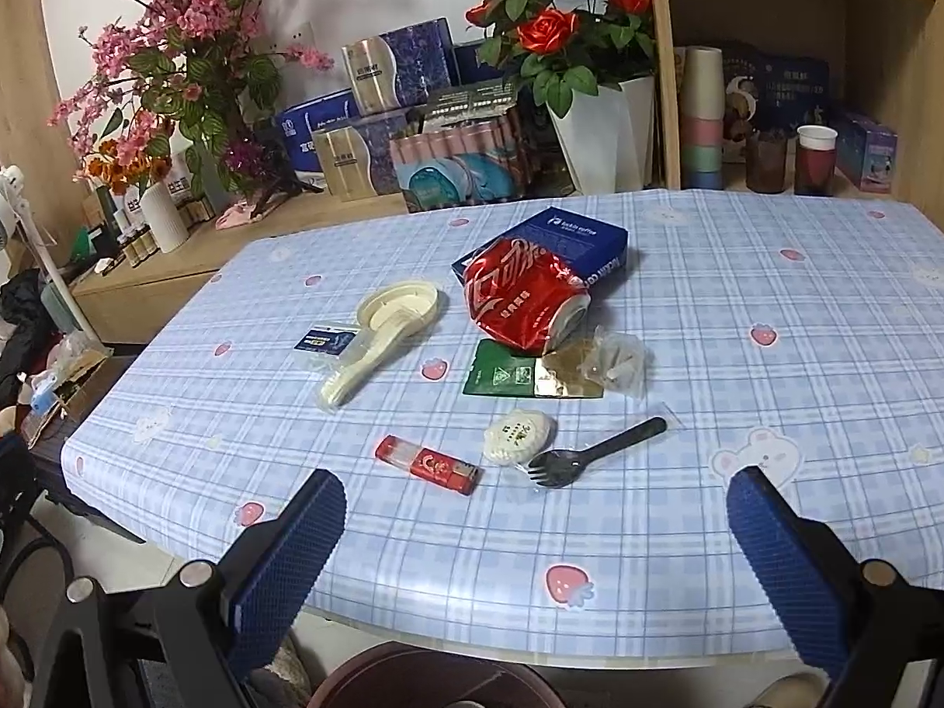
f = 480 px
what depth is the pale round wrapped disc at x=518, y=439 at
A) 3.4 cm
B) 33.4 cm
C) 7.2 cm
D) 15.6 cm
B

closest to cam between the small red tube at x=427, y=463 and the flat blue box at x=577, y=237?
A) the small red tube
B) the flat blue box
A

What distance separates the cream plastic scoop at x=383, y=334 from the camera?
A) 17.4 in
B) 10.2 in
A

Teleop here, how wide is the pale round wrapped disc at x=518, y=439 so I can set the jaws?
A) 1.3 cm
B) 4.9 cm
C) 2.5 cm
B

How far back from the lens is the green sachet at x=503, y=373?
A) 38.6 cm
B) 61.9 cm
A

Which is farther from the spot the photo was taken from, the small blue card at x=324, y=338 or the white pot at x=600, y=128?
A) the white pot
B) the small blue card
A

